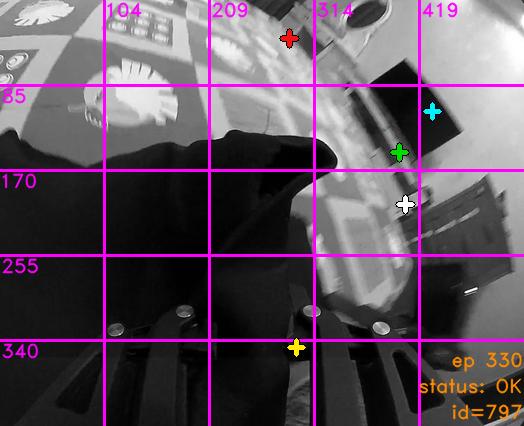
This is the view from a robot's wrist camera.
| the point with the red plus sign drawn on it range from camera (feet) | 3 |
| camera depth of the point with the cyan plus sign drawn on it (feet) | 4 |
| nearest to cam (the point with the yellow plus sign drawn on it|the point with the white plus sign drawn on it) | point with the yellow plus sign drawn on it |
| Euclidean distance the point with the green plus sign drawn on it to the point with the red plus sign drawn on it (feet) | 4 |
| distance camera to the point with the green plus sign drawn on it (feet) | 5 |
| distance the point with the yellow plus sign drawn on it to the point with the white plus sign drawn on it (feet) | 6 |
